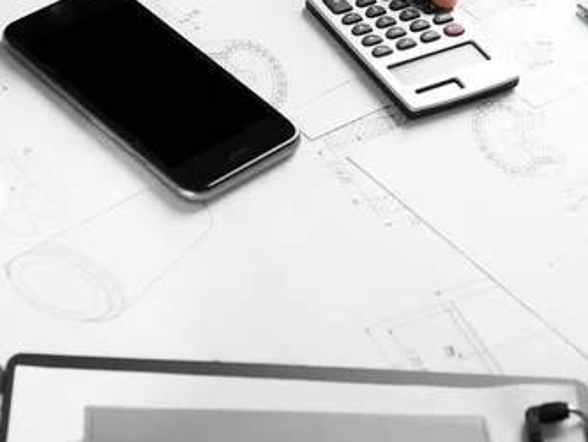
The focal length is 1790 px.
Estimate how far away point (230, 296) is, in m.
0.743
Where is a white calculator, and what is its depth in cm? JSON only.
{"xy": [412, 41], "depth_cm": 84.6}
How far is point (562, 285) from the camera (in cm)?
75.6
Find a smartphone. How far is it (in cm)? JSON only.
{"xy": [150, 89], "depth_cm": 80.6}
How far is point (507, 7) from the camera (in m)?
0.884
